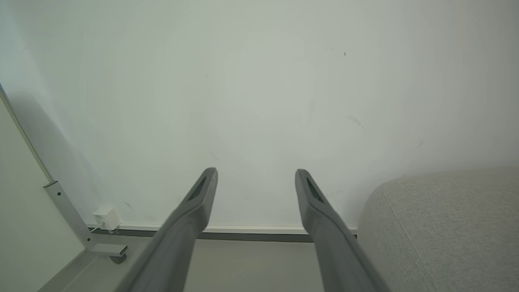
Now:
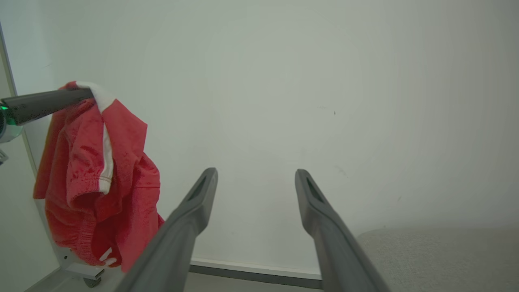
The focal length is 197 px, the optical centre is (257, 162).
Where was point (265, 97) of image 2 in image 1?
[262, 44]
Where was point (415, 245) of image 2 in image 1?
[445, 189]
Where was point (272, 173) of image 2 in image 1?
[279, 132]
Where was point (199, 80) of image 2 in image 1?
[186, 35]
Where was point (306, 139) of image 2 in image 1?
[314, 88]
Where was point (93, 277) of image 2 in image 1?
[118, 254]
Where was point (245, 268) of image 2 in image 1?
[262, 231]
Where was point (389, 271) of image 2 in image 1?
[418, 219]
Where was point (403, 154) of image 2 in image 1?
[426, 93]
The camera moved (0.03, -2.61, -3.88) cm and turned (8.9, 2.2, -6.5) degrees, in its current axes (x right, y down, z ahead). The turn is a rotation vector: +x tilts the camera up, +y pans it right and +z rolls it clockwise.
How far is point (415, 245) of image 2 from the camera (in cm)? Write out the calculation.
Same point in image 1: (445, 189)
Lens distortion: too large to triangulate
Estimated depth ≈ 36.7 cm
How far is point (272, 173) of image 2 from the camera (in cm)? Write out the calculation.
Same point in image 1: (279, 132)
Lens distortion: small
Corrected for the turn = (279, 132) rotated by (-8.9, -2.2, 6.5) degrees = (273, 165)
Disparity in y = 165 − 173 = -8 px, too small to triangulate
Estimated depth ≈ 61.7 cm
